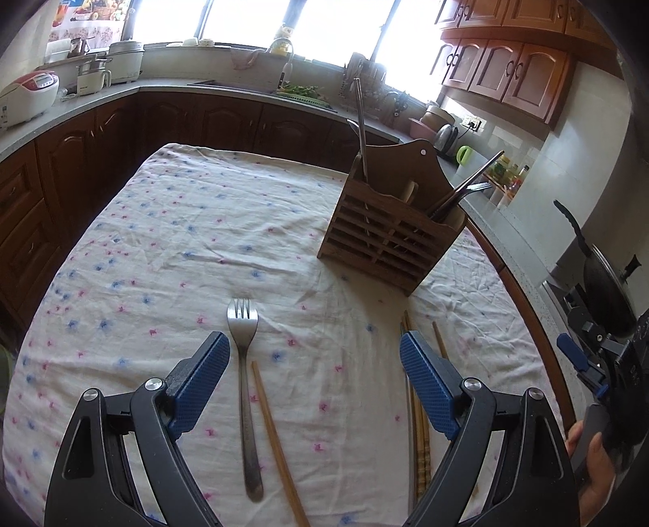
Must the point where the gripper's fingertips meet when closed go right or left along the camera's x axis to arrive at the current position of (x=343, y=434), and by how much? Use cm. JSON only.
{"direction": "right", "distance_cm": 2.7}

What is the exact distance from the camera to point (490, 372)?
0.876 feet

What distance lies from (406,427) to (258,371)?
0.150 m

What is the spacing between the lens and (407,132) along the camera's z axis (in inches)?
58.82

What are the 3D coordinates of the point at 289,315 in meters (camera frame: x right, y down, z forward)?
(-0.023, 0.049, 0.249)

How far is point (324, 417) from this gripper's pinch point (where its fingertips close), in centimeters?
10.6

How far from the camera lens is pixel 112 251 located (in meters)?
0.222

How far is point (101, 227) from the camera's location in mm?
237

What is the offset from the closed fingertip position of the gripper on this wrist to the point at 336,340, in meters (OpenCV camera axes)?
(0.025, 0.040, 0.114)

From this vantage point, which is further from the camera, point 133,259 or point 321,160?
point 321,160

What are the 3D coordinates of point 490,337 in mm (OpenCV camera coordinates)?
(288, 115, 318)

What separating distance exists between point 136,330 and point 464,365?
373 millimetres

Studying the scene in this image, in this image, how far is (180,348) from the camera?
18.5cm

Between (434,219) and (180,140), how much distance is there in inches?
51.25

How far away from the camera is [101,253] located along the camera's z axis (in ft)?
0.700

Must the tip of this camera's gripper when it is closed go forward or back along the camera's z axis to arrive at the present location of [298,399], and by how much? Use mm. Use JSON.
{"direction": "forward", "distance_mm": 58}

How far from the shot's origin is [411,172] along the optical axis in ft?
0.933

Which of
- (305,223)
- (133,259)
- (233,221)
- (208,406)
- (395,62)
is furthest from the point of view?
(395,62)

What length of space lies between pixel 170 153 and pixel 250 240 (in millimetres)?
298

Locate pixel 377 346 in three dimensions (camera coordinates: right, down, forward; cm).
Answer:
(7.0, 8.6, 25.3)

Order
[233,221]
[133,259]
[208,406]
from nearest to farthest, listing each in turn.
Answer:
[208,406]
[133,259]
[233,221]

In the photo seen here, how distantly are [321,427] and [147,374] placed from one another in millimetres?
149

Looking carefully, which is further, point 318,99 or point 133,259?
point 318,99

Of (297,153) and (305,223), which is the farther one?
(297,153)

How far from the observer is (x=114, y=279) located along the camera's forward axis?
0.661ft

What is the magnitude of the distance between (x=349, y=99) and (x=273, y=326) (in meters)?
1.575

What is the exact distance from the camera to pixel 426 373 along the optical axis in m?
0.083
